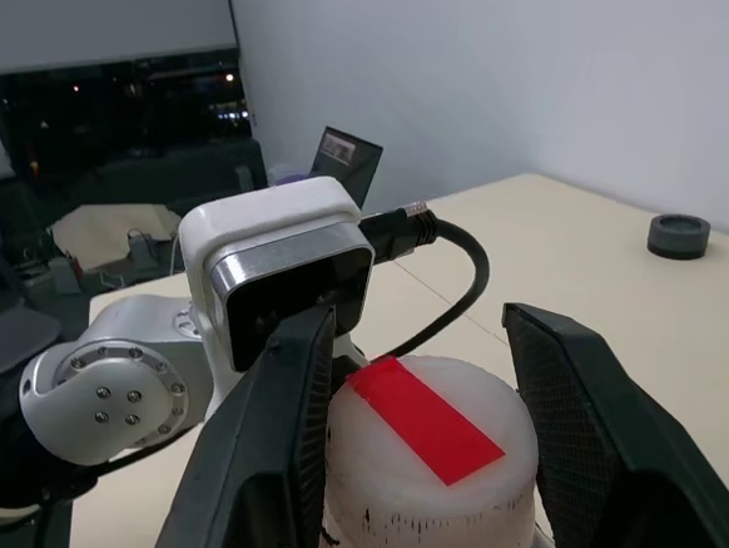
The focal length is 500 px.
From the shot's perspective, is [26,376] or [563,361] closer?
[563,361]

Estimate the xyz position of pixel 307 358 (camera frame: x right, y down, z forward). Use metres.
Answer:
(-0.009, 0.013, 0.076)

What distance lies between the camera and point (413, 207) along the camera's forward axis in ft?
0.499

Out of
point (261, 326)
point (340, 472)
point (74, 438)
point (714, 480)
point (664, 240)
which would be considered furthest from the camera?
point (664, 240)

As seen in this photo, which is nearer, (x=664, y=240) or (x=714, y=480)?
(x=714, y=480)

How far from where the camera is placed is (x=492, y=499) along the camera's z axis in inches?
2.97

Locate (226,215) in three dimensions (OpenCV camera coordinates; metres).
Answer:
(-0.033, -0.014, 0.119)

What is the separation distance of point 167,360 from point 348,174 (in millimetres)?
853

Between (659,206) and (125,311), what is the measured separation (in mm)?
703

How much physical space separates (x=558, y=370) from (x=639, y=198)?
2.417ft

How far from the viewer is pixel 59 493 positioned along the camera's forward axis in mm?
228

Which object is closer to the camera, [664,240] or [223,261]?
[223,261]

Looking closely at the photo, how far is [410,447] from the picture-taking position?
8.3cm

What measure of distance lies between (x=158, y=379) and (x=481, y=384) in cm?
15.2

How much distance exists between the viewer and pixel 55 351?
0.685 ft

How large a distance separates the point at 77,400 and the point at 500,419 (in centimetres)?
17.9

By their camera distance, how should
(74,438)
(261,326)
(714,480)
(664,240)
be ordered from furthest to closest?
(664,240), (74,438), (261,326), (714,480)

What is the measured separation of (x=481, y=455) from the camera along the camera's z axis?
81mm

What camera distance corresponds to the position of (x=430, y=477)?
78 millimetres

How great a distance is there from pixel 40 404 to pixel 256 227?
0.477 ft

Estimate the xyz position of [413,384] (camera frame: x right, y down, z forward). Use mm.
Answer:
(9, 21, 95)

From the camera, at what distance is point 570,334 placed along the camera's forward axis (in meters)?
0.079

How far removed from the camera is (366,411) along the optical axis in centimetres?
9.1
